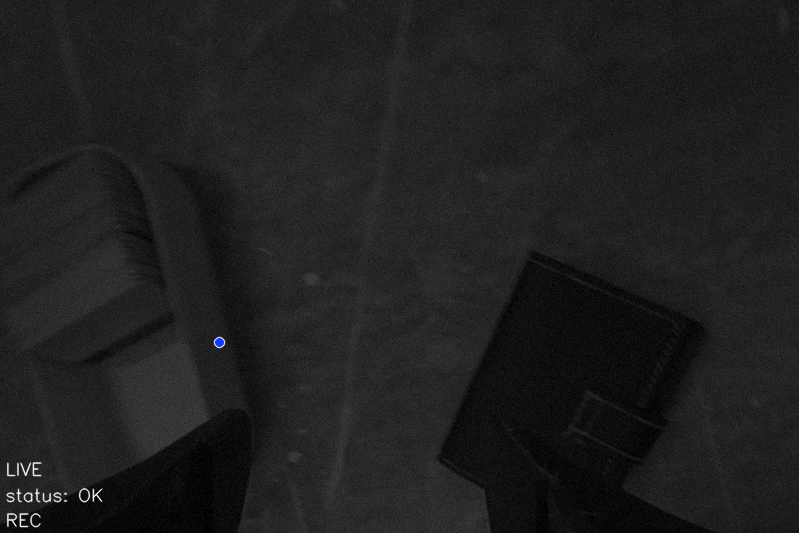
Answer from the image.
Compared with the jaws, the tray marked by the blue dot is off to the left.
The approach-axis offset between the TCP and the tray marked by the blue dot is 13.0 cm.
